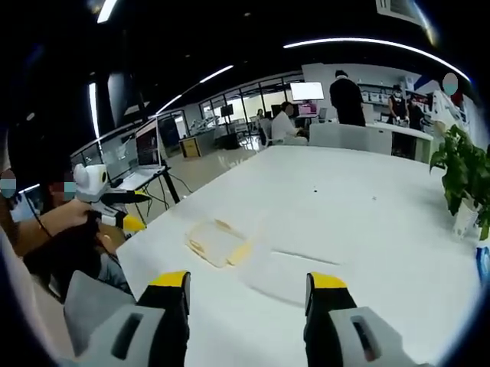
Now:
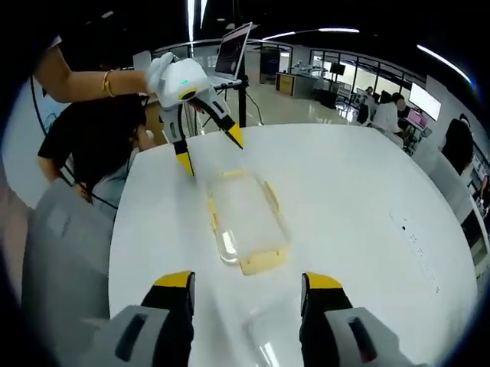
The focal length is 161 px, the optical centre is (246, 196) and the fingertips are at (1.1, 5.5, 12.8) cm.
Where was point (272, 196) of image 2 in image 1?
[224, 224]
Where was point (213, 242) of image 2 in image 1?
[205, 262]
